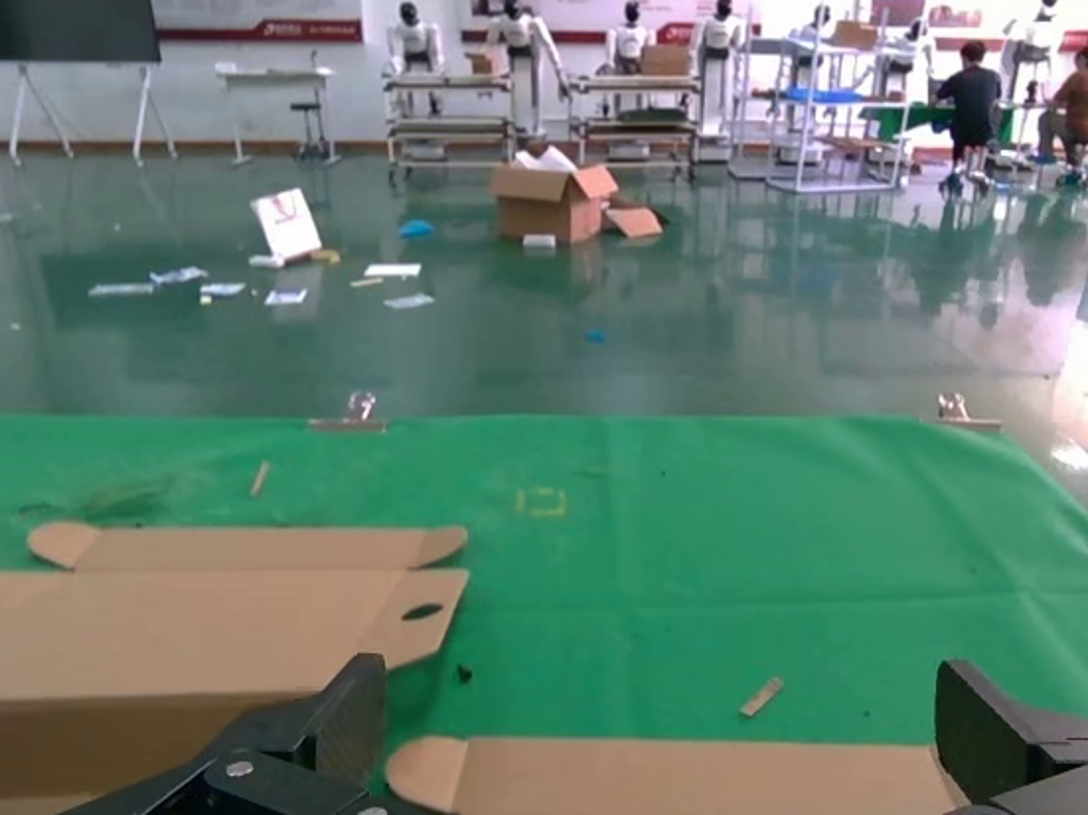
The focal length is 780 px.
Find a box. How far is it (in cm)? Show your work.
Position in the image: (538, 202)
Endpoints: (498, 205), (601, 205)
Size in the image = 601 - 498 = 103 px
Real size ≈ 57.8 cm
Distance = focal length × real size / size in the image = 780 × 57.8 / 103 = 437.7 cm
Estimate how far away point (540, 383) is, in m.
2.732
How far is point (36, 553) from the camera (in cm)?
52.9
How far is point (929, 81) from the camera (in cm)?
609.5
